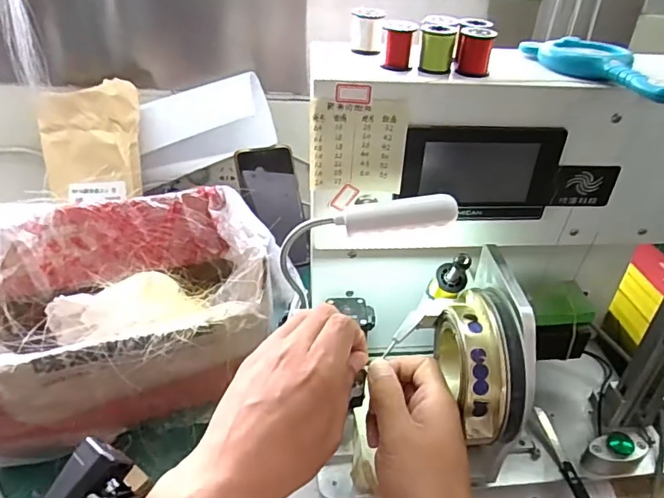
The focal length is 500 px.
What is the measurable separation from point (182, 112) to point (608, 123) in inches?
21.74

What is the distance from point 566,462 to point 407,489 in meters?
0.22

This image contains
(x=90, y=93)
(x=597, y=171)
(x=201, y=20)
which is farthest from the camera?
(x=201, y=20)

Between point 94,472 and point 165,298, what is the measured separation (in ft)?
0.88

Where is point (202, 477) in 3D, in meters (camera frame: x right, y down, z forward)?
(-0.080, 0.142, 0.317)

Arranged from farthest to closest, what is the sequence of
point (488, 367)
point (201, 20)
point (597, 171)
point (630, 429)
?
point (201, 20) → point (630, 429) → point (597, 171) → point (488, 367)

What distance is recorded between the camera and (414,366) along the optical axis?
0.40 meters

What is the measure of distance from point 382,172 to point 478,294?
4.94 inches

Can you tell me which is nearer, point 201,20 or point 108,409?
point 108,409

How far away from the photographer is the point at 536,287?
0.47m

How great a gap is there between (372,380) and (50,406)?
27.7 centimetres

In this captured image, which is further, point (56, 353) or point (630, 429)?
point (630, 429)

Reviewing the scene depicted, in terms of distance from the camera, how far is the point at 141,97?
727mm

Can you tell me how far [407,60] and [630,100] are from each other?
179 millimetres

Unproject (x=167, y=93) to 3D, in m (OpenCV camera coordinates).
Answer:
(-0.234, -0.221, 0.732)

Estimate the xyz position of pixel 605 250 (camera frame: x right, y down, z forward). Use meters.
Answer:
(0.290, 0.002, 0.513)

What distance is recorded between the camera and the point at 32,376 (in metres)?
0.43

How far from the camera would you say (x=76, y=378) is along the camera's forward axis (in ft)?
1.47

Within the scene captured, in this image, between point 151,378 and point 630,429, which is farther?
point 630,429

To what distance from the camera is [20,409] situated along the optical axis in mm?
441

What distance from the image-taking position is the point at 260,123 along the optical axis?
2.351ft

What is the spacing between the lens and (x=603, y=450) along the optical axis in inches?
17.36

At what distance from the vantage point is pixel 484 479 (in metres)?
0.44
